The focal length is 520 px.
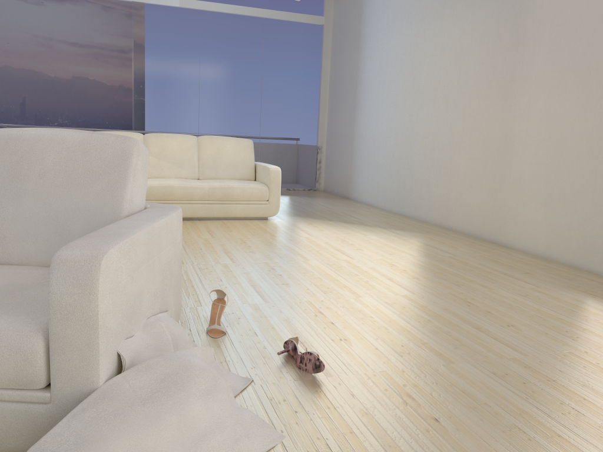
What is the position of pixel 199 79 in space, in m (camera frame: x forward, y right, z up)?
(8.12, -1.59, 2.28)

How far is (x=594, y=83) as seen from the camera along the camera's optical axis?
379 centimetres

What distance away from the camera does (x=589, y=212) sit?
12.6 feet

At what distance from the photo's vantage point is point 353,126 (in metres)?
7.83

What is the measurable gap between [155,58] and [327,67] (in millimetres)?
2763

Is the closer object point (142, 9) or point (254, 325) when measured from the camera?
point (254, 325)

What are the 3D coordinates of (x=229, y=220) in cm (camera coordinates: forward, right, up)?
(539, -74, 5)

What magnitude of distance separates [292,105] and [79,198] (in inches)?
281

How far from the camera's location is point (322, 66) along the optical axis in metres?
8.67

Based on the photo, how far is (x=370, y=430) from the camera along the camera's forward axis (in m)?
1.59

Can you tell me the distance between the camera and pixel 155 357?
142 cm

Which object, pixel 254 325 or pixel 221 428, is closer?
pixel 221 428

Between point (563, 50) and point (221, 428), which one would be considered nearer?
point (221, 428)

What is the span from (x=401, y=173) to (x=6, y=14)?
32.3 feet

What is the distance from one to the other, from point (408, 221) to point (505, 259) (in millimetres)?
1880

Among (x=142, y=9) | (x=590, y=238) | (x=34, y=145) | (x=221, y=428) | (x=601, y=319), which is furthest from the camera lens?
(x=142, y=9)

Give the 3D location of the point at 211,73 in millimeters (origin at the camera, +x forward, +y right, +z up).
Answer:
(8161, -1413, 2379)

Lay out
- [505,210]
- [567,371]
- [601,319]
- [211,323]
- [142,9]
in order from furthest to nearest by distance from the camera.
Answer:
[142,9], [505,210], [601,319], [211,323], [567,371]

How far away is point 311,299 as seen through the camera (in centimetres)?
287

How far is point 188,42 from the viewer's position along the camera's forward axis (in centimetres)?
798

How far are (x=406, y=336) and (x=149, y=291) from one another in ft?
4.06

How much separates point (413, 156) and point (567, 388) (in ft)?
14.8

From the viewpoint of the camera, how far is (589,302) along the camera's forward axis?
10.0 ft
